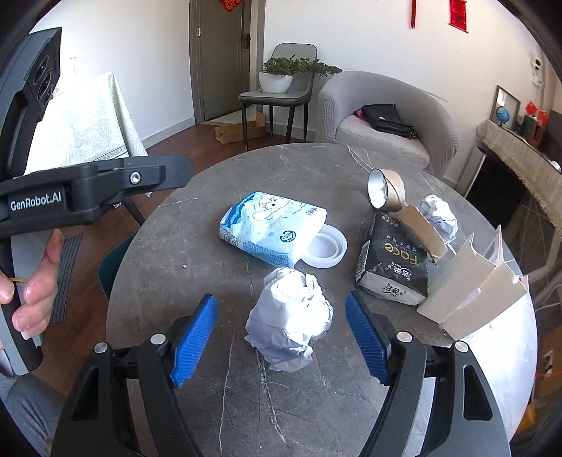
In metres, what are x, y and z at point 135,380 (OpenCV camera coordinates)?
(-0.094, 0.093, 0.092)

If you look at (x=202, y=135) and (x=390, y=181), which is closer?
(x=390, y=181)

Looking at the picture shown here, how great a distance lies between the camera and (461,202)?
0.828ft

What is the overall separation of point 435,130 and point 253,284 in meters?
1.132

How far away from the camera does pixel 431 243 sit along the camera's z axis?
144 millimetres

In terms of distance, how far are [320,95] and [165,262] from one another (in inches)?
37.72

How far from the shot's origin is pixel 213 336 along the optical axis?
4.82 inches

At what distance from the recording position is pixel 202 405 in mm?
90

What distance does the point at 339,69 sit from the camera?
3.471ft

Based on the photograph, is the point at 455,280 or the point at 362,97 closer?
the point at 455,280

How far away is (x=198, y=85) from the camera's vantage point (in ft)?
5.726

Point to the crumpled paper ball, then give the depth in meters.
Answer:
[289, 318], 0.092 meters

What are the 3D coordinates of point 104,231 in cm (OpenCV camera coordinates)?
(-95.2, -3.1, 88.0)

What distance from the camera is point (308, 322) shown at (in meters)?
0.097

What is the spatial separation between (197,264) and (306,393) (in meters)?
0.121

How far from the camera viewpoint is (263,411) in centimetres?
9.1

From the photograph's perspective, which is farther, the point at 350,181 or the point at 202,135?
the point at 202,135

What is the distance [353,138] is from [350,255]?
90.5cm
